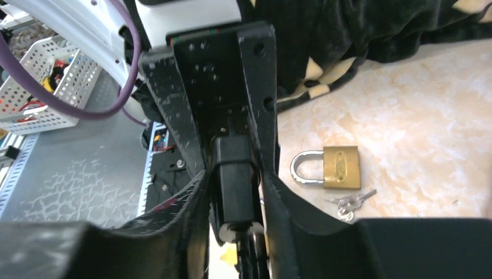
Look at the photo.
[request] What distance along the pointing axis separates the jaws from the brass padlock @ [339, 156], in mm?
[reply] 143
